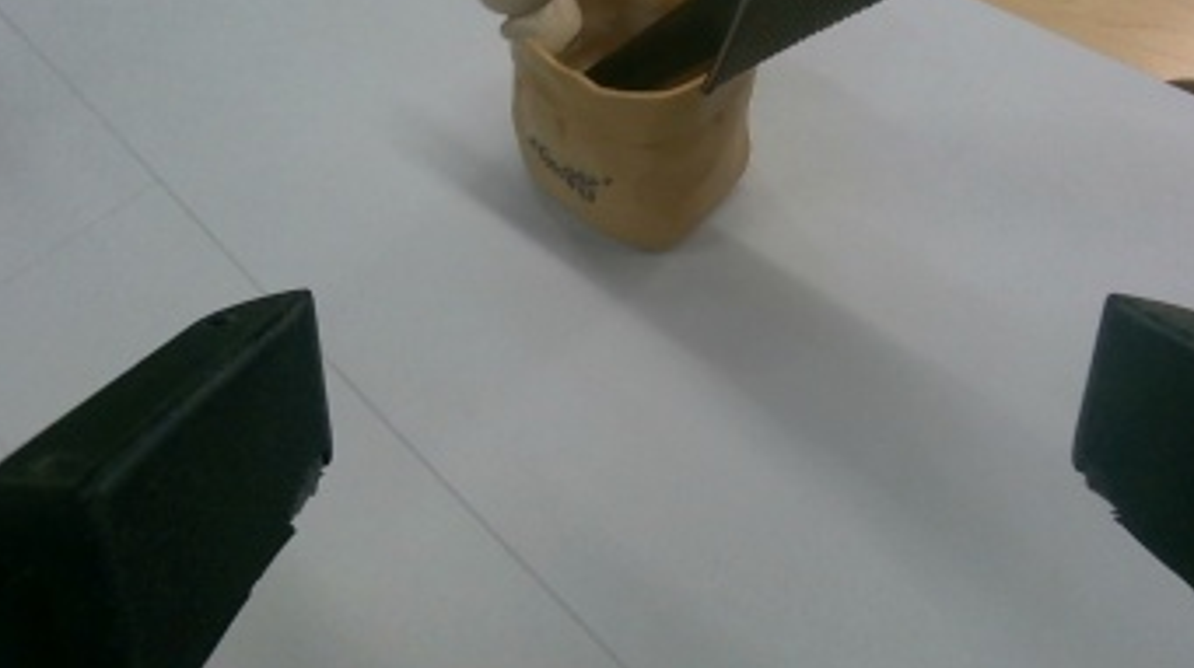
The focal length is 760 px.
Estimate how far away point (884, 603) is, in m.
0.208
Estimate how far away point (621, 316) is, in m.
0.261
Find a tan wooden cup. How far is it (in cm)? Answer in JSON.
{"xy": [639, 155], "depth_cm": 22.8}
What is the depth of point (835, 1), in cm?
15.1
